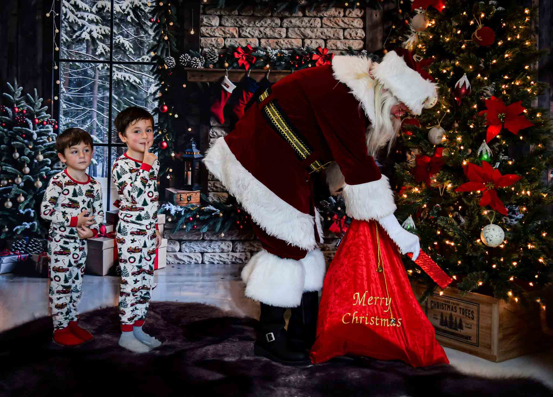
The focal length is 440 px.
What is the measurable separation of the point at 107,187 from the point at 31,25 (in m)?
1.64

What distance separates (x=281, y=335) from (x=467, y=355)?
0.92 m

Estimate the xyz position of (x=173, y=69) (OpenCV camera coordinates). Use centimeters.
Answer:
(-95, -120, 408)

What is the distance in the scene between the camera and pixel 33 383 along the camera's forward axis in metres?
1.77

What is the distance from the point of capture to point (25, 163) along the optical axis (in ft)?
12.1

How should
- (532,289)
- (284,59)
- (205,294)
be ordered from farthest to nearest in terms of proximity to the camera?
(284,59) → (205,294) → (532,289)

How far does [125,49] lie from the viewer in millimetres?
4211

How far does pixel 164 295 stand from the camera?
3.08m

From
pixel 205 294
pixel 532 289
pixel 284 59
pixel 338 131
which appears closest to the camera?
pixel 338 131

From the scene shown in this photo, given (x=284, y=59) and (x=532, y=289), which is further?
(x=284, y=59)

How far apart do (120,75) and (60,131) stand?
2.53ft

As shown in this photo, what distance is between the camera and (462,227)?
2.31 metres

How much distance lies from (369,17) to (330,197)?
175cm

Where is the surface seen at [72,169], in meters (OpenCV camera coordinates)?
(-1.05, -0.15, 2.27)

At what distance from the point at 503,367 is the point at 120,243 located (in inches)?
74.0

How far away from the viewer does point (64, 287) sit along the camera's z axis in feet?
7.24

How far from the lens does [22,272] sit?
144 inches

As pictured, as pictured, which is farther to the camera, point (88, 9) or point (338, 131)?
point (88, 9)

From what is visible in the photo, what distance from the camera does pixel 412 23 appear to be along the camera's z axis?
8.93 feet

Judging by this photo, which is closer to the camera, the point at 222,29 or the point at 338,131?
the point at 338,131

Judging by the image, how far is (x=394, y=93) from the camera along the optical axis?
1833mm

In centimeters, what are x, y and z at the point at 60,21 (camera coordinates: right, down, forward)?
(-202, -165, 411)

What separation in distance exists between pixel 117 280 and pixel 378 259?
2.27m
